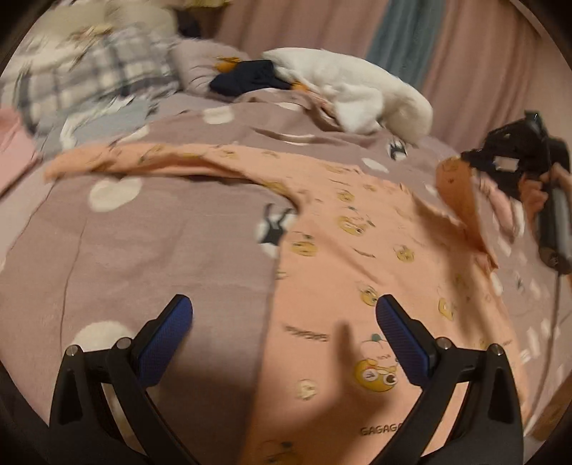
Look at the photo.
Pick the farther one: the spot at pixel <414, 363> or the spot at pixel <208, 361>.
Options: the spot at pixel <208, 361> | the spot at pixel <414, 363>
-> the spot at pixel <208, 361>
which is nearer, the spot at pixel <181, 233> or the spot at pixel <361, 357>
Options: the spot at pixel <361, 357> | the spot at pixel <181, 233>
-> the spot at pixel <361, 357>
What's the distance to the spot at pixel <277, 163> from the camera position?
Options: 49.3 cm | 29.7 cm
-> 29.7 cm
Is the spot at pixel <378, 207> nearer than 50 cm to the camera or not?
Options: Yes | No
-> Yes
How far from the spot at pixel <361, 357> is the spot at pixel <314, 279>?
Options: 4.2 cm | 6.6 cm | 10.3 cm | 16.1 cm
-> 6.6 cm
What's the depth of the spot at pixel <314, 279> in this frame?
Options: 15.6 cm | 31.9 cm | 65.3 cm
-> 15.6 cm
